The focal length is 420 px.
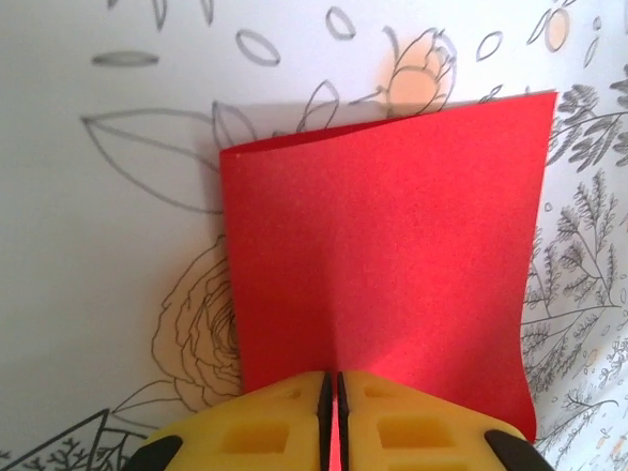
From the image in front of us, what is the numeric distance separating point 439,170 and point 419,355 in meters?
0.049

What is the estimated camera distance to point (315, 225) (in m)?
0.078

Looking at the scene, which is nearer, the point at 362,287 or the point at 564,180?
the point at 362,287

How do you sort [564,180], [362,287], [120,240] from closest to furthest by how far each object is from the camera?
[120,240], [362,287], [564,180]

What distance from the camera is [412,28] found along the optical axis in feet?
0.253

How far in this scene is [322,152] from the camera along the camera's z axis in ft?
0.243

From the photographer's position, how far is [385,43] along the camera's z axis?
0.075 meters

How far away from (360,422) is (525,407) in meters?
0.120

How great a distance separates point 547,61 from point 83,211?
10.8 centimetres

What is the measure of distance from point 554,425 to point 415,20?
0.188 meters

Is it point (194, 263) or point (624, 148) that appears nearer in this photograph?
point (194, 263)

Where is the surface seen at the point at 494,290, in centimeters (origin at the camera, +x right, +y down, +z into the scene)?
(5.2, 1.6, 11.9)

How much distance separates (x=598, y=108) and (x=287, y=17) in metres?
0.106

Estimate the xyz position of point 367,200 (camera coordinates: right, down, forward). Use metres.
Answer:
(0.011, -0.007, 0.083)

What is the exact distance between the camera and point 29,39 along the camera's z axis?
0.049 m

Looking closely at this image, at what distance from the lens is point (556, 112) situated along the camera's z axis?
0.362ft

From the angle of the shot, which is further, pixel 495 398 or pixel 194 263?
pixel 495 398

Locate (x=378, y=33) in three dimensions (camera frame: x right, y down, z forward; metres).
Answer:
(0.011, -0.036, 0.074)

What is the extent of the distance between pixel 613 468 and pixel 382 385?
29.0cm

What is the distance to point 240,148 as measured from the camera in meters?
0.066

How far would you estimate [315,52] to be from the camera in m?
0.068

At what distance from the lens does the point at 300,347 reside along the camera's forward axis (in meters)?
0.086

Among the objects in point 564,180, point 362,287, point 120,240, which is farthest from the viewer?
point 564,180
